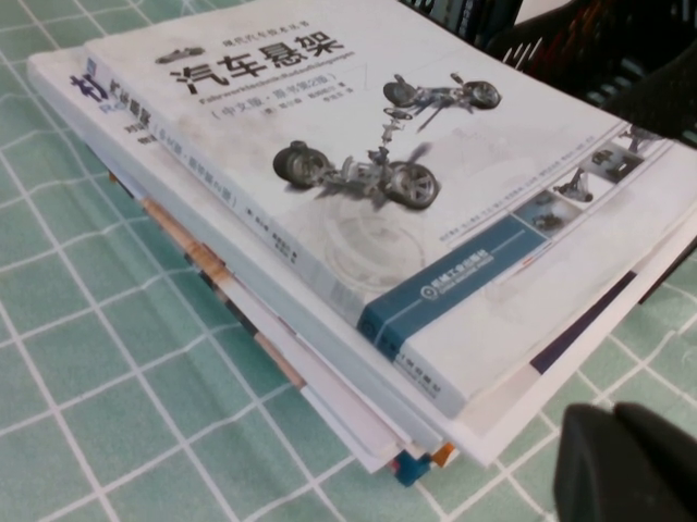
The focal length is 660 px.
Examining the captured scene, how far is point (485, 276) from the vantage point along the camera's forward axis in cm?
28.7

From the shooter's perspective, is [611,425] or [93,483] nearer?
[611,425]

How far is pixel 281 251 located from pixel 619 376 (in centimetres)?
17.7

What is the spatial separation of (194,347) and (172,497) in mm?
78

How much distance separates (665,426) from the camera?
4.03 inches

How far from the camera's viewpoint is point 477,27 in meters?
0.451

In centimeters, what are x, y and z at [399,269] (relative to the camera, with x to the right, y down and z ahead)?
(2.6, 0.0, 28.4)

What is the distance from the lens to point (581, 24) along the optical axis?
52.4 centimetres

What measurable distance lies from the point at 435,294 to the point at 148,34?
230 mm

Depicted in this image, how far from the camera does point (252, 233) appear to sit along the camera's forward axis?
0.989ft

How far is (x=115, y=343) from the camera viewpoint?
0.334 m

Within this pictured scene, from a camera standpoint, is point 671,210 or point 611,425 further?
point 671,210

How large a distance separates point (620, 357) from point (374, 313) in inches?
5.78

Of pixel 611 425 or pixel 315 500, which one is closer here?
pixel 611 425

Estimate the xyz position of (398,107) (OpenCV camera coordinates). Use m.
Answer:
(0.032, -0.089, 0.364)

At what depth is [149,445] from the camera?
303 millimetres

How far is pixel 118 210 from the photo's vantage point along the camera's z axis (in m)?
0.390

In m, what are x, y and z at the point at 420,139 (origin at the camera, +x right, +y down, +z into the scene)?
(0.043, -0.068, 0.347)

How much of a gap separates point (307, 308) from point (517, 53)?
297 millimetres

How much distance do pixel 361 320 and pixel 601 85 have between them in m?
0.464

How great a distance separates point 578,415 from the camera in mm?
107
